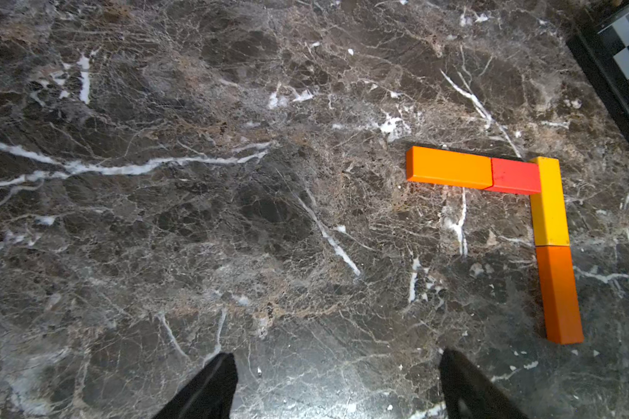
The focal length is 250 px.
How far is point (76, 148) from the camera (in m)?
0.195
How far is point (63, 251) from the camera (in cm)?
18.3
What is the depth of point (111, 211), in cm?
19.3
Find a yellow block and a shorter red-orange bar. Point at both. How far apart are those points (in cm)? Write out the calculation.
Yellow block: pixel (547, 202), depth: about 27.0 cm
Shorter red-orange bar: pixel (562, 316), depth: about 25.2 cm
Difference in the image plane: about 10.8 cm
Depth difference = 27.0 - 25.2 = 1.8 cm
Total distance = sqrt(difference in the image plane^2 + depth difference^2) = sqrt(10.8^2 + 1.8^2) = 10.9 cm
